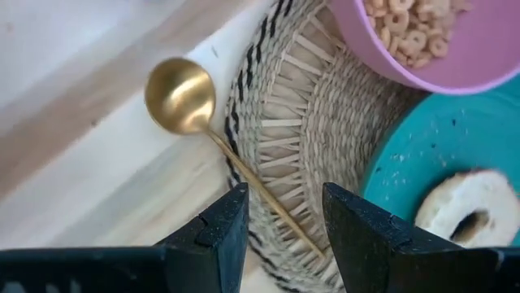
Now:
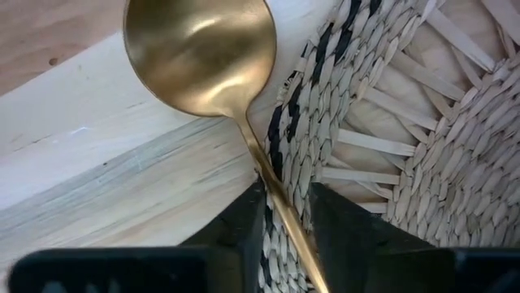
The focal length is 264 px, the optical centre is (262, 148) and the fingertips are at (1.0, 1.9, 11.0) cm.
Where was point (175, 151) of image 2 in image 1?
[175, 157]
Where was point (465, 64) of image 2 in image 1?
[309, 74]
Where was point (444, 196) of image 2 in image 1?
[324, 141]
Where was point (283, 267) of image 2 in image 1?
[255, 208]
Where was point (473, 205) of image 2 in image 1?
[339, 141]
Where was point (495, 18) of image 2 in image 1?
[314, 53]
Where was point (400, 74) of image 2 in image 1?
[282, 86]
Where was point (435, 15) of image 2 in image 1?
[287, 56]
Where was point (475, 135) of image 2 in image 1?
[326, 106]
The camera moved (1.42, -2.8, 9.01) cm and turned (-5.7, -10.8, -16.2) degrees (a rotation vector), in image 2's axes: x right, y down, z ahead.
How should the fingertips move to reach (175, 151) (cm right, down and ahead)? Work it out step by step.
Match in image 1: (175, 157)
Lens distortion: small
Corrected for the turn = (175, 157) rotated by (5.7, 10.8, 16.2) degrees = (231, 114)
Parallax in x = 231 - 175 = 56 px
Pixels from centre = 231 - 262 = -31 px
Depth = (focal length * move right - pixels from centre * move ahead) / parallax = (264 * 1.42 - (-31) * 9.01) / 56 = (374.88 - (-279.31)) / 56 = 654.19 / 56 = 11.7 cm
Right of the camera = (x - centre x) * depth / focal length = (175 - 262) * 11.7 / 264 = -3.9 cm
Down from the camera = (y - centre y) * depth / focal length = (151 - 148) * 11.7 / 264 = 0.1 cm
From the fingertips = (right, down, depth) - fingertips = (-3.9, 0.1, 11.7) - (1.0, 1.9, 11.0) = (-4.9, -1.8, 0.7) cm
If I closed now, would that point be between the fingertips? maybe
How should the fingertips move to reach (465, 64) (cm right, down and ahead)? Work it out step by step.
Match in image 1: (309, 74)
Lens distortion: small
Corrected for the turn = (309, 74) rotated by (5.7, 10.8, 16.2) degrees = (390, 65)
Parallax in x = 390 - 465 = -75 px
Pixels from centre = 390 - 262 = 128 px
Depth = (focal length * move right - pixels from centre * move ahead) / parallax = (264 * 1.42 - 128 * 9.01) / (-75) = (374.88 - 1153.28) / (-75) = -778.4 / (-75) = 10.4 cm
Right of the camera: about 8.2 cm
Down from the camera: about -3.3 cm
From the fingertips = (right, down, depth) - fingertips = (8.2, -3.3, 10.4) - (1.0, 1.9, 11.0) = (7.2, -5.2, -0.6) cm
If I closed now, would that point be between the fingertips? no
